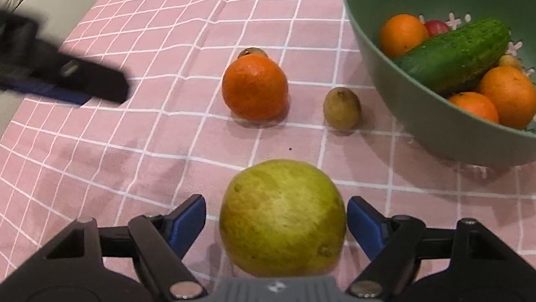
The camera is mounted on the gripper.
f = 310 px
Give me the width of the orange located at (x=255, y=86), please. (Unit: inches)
1.8 inches
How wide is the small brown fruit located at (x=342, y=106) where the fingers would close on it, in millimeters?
25 millimeters
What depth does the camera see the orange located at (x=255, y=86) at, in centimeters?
19.9 centimeters
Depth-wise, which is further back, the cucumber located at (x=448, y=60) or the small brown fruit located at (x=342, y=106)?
the small brown fruit
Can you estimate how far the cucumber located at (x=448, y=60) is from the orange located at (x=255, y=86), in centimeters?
12.3 centimeters
